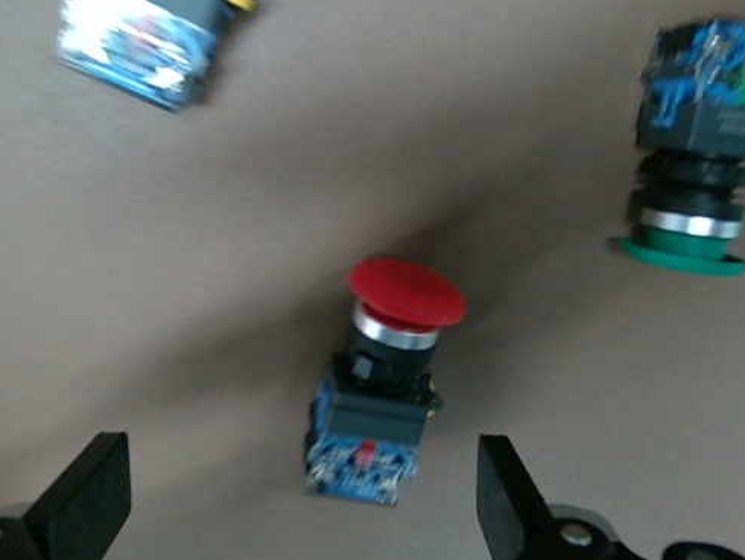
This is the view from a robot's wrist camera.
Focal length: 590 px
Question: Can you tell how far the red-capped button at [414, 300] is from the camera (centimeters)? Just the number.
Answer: 18.1

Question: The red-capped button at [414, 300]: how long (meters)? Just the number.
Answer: 0.038

